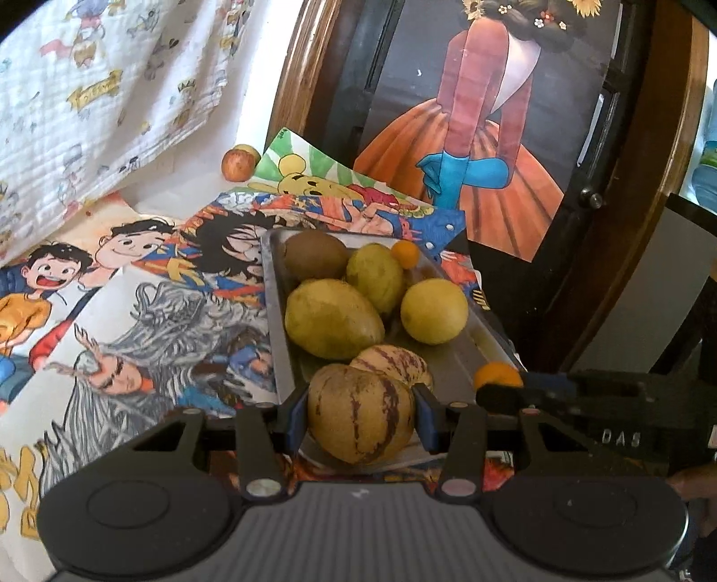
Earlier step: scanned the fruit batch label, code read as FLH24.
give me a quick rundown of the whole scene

A black gripper is at a striped cream-and-maroon fruit at the near end of a metal tray holding yellow, brown and orange fruit. The tray sits on a surface covered in cartoon art, with a dark door bearing a painting of a figure in an orange skirt behind it. A white printed cloth hangs at the upper left.

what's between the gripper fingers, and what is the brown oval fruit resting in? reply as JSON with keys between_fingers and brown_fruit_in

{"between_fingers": "striped fruit", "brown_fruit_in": "metal tray"}

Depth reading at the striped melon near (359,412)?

0.120m

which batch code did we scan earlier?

FLH24

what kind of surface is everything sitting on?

It's a surface covered with colorful cartoon and comic-style illustrations.

